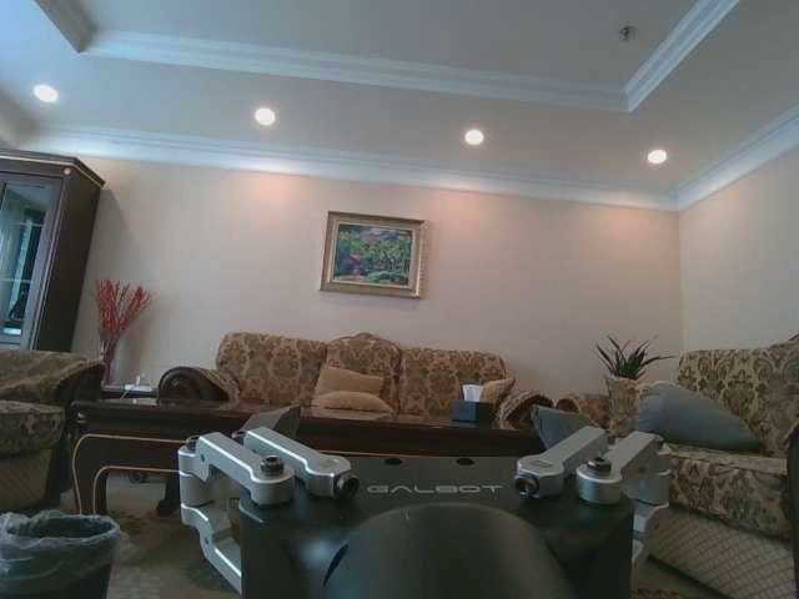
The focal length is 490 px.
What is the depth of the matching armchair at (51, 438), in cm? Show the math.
Real size ≈ 65.5 cm
Edge pixels: (51, 352), (51, 503)
Apparent size = 503 - 352 = 151 px
Depth = focal length × real size / apparent size = 490 × 65.5 / 151 = 212.5 cm
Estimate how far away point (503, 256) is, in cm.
395.6
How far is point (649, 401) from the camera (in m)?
2.162
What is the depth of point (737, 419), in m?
2.056
